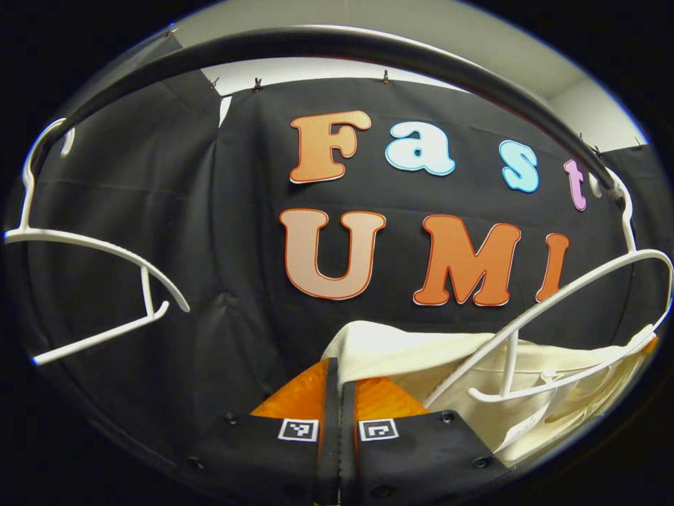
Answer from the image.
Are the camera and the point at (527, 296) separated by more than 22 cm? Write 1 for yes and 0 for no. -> 1
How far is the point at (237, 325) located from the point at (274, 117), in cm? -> Best guess: 90.8 cm.
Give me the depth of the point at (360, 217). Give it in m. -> The depth is 0.625 m.
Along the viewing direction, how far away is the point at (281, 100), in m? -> I'd estimate 0.718 m.
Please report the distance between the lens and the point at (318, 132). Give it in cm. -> The camera is 66.0 cm from the point at (318, 132).
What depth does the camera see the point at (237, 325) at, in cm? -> Roughly 72.5 cm from the viewpoint.
